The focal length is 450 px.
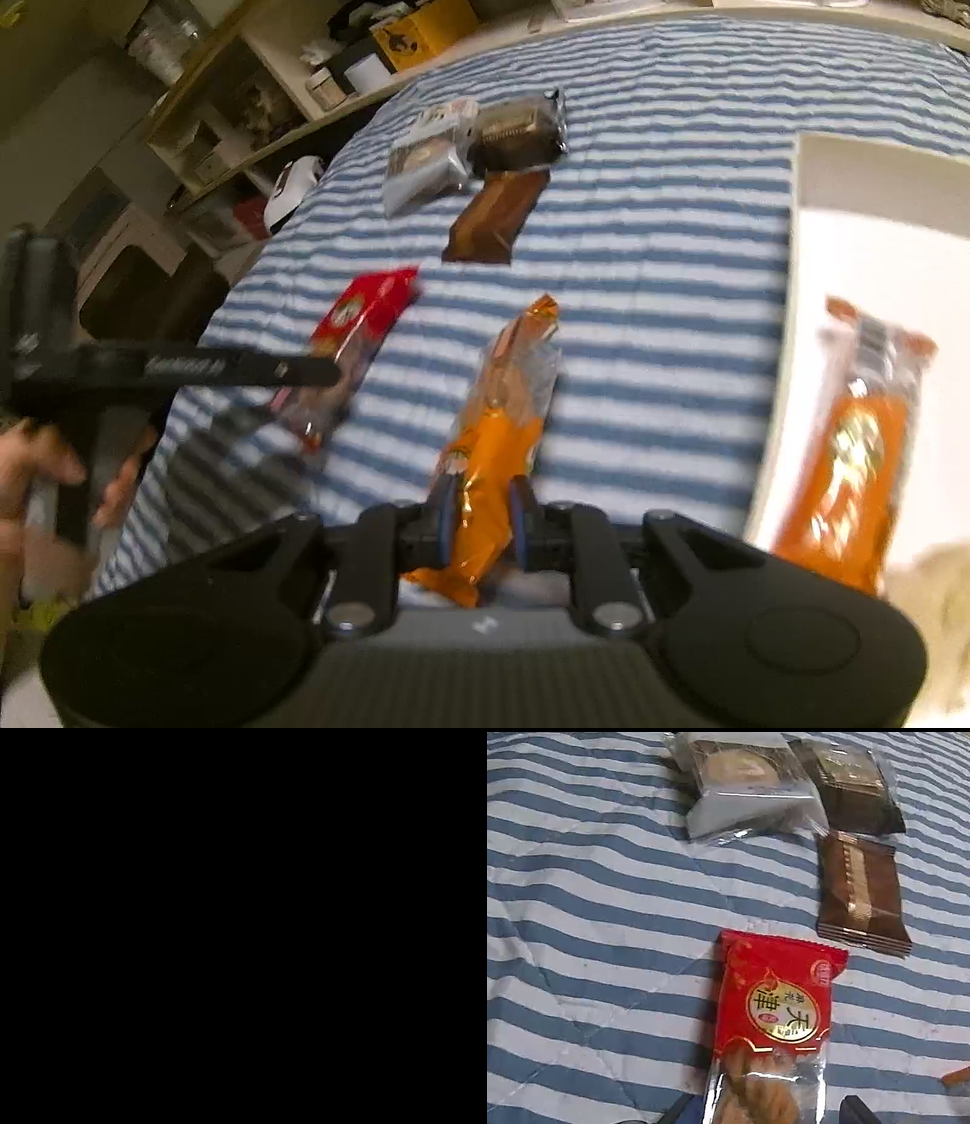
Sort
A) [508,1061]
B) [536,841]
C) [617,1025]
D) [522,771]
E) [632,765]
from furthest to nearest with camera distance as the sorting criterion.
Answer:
[632,765]
[522,771]
[536,841]
[617,1025]
[508,1061]

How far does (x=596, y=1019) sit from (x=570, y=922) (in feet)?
0.163

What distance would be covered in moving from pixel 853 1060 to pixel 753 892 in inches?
3.99

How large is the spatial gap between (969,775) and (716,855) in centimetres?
32.0

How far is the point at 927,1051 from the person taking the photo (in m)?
0.206

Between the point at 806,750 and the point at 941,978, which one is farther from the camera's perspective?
the point at 806,750

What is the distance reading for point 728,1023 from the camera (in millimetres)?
158

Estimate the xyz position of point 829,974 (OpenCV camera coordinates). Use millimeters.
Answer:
(40, 18, 174)

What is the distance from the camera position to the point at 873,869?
261 millimetres

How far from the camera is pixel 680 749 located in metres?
0.261

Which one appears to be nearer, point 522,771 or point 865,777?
point 522,771

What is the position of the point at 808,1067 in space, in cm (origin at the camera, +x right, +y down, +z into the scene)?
(2.8, 5.0, 15.2)

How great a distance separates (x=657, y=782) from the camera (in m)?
0.268

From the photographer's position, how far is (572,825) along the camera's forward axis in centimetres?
23.1

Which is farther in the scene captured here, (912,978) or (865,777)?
(865,777)

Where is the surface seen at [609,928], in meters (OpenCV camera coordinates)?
(-0.055, -0.001, 0.202)

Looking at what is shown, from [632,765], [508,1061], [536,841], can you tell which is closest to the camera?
[508,1061]

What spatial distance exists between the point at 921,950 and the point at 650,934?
155 millimetres

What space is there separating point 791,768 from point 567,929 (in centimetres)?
16.5

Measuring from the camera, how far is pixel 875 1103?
0.183 m

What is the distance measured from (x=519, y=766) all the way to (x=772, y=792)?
158 millimetres

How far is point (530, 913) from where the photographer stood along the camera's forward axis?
0.194m

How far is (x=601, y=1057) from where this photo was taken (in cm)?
16.5
